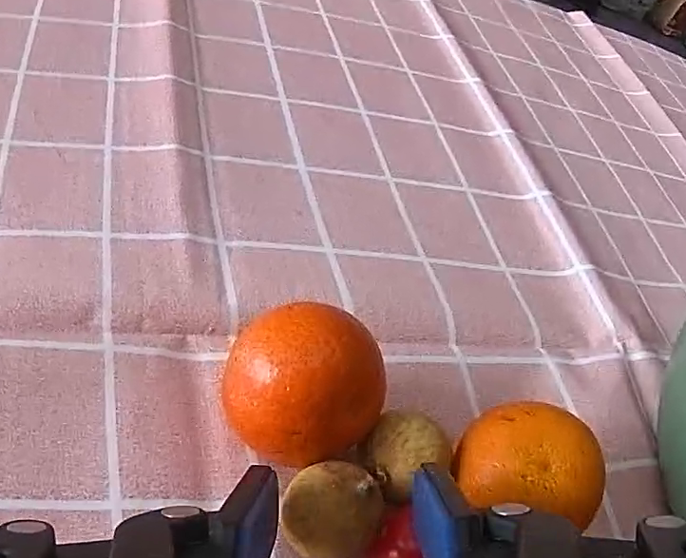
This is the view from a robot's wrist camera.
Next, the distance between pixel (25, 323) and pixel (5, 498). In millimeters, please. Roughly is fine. Just about 54 millimetres.
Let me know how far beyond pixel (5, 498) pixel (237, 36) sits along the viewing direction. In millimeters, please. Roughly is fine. 178 millimetres behind.
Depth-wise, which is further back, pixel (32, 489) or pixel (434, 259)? Pixel (434, 259) is further away.
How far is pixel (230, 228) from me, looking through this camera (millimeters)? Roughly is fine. I'd estimate 241 millimetres.
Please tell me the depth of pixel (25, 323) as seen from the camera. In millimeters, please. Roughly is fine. Maybe 189 millimetres.
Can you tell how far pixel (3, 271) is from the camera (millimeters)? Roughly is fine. That's 198 millimetres.
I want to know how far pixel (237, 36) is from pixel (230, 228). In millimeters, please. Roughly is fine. Straight line: 138 millimetres.
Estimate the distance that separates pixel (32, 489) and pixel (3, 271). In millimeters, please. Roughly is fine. They're about 72 millimetres apart.
